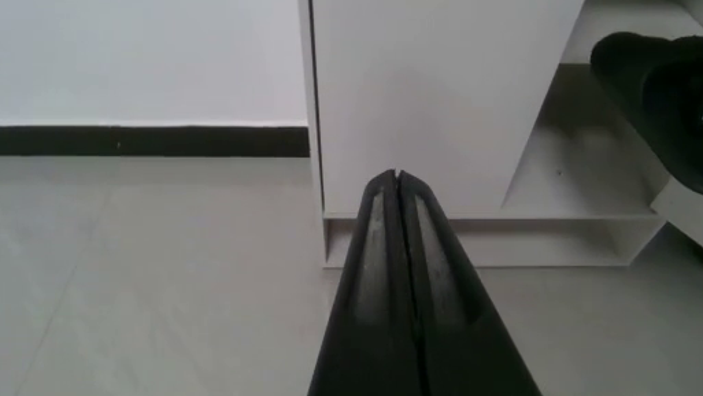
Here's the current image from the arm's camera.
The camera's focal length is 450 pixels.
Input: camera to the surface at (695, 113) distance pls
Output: 302 mm.
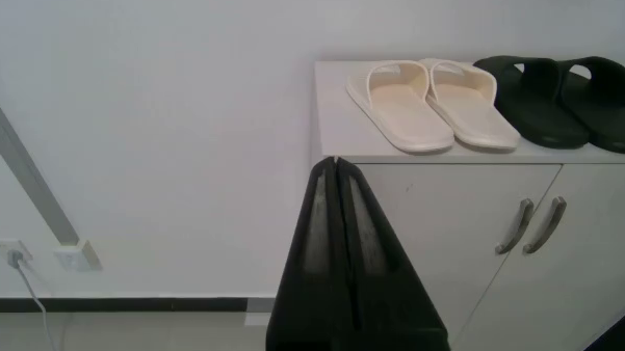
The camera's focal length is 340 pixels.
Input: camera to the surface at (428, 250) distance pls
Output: 380 mm.
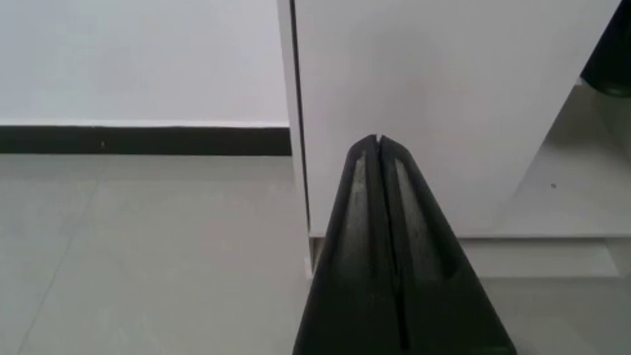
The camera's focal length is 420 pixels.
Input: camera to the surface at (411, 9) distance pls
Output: 256 mm.
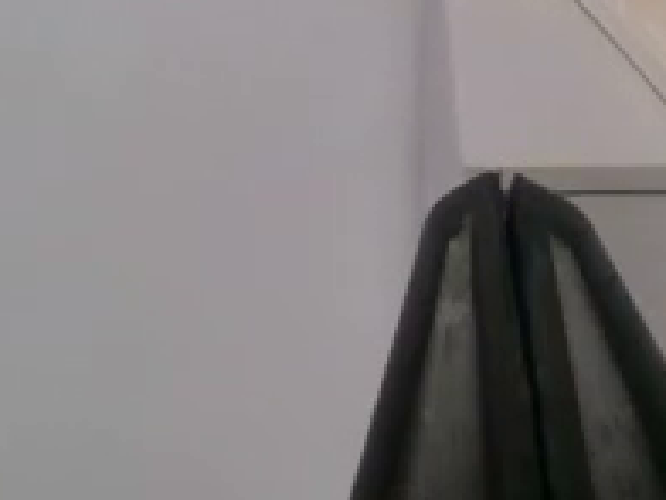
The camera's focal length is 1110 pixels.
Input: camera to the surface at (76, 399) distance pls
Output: 677 mm.
